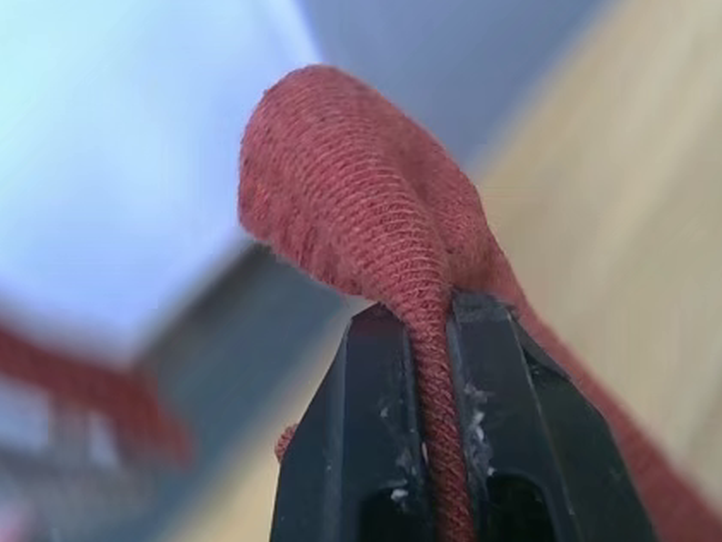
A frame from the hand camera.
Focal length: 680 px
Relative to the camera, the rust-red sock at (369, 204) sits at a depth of 3.9 inches.
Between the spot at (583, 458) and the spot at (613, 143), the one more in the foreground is the spot at (583, 458).
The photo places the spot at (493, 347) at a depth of 3.1 inches.
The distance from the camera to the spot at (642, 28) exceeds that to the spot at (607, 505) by 7.4 inches.
